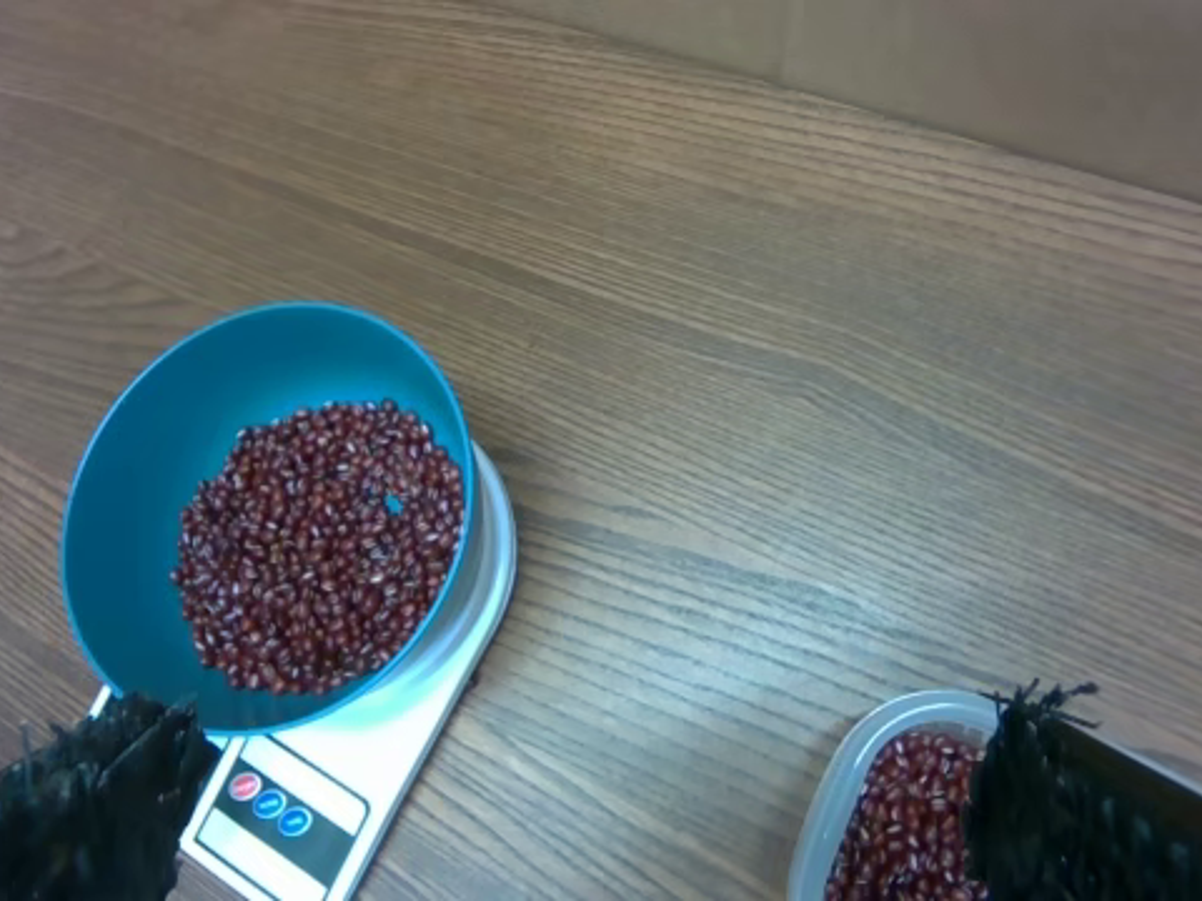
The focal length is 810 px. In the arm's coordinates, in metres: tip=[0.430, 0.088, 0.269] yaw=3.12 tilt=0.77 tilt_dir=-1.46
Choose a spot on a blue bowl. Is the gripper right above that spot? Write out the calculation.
Blue bowl: pixel (284, 359)
Spot straight below the gripper: (677, 732)
Error right in the image: about -0.164 m
Error up in the image: about 0.153 m
Image right, in the arm's axes = (cos(yaw), sin(yaw)) = (cos(3.12), sin(3.12)) = (-1.000, 0.022)
Image up, in the arm's axes = (-sin(yaw), cos(yaw)) = (-0.022, -1.000)
Move = error right * image right + error up * image up = -0.164 * (-1.000, 0.022) + 0.153 * (-0.022, -1.000) = (0.161, -0.157) m
Target = tip + move = (0.430, 0.088) + (0.161, -0.157) = (0.591, -0.069) m
Length of the move = sqrt(0.161^2 + (-0.157)^2) = 0.225 m
Lined up (within 0.02 m)? 0.225 >= 0.02, so no
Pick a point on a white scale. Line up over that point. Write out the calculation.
White scale: pixel (306, 789)
Spot straight below the gripper: (677, 732)
Error right in the image: about -0.160 m
Error up in the image: about -0.024 m
Image right, in the arm's axes = (cos(yaw), sin(yaw)) = (cos(3.12), sin(3.12)) = (-1.000, 0.022)
Image up, in the arm's axes = (-sin(yaw), cos(yaw)) = (-0.022, -1.000)
Move = error right * image right + error up * image up = -0.160 * (-1.000, 0.022) + (-0.024) * (-0.022, -1.000) = (0.161, 0.020) m
Target = tip + move = (0.430, 0.088) + (0.161, 0.020) = (0.591, 0.108) m
Length of the move = sqrt(0.161^2 + 0.020^2) = 0.162 m
Lined up to begin with (within 0.02 m)? 0.162 >= 0.02, so no
